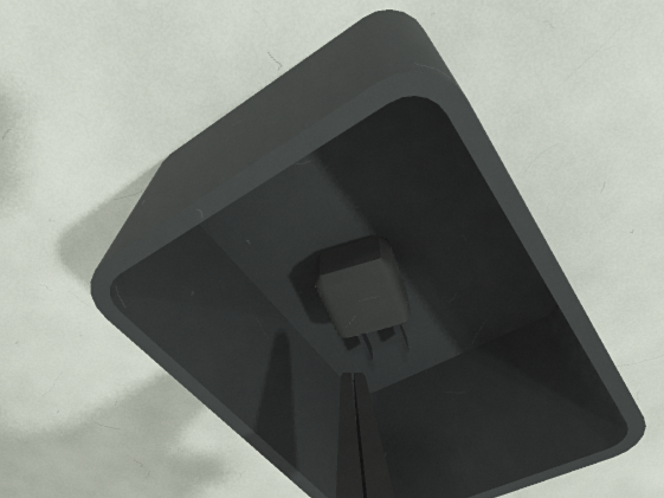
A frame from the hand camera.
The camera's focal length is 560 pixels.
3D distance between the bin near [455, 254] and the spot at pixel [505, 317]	3.3 centimeters
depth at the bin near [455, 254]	18.1 centimeters
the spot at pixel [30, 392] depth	22.3 centimeters
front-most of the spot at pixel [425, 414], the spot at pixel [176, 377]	the spot at pixel [176, 377]
